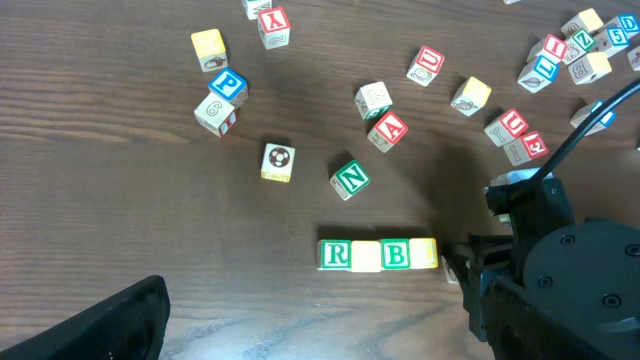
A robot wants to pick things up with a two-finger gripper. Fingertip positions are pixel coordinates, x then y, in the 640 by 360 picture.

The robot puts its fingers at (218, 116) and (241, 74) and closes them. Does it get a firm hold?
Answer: No

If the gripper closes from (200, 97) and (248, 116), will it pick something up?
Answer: Yes

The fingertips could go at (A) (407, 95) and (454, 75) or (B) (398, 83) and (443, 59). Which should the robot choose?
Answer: B

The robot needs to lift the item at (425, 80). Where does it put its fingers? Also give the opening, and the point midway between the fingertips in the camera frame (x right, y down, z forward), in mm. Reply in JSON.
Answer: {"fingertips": [[402, 60], [439, 80]], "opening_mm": 53, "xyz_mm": [126, -140, 411]}

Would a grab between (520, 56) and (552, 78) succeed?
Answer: Yes

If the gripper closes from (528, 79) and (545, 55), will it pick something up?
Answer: No

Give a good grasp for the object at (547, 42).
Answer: [[512, 56], [560, 78]]

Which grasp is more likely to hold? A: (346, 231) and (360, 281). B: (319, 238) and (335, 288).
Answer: A

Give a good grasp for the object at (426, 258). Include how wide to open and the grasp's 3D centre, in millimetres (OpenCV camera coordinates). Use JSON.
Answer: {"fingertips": [[371, 231], [374, 280]], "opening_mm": 51, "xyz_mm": [54, 80, 344]}

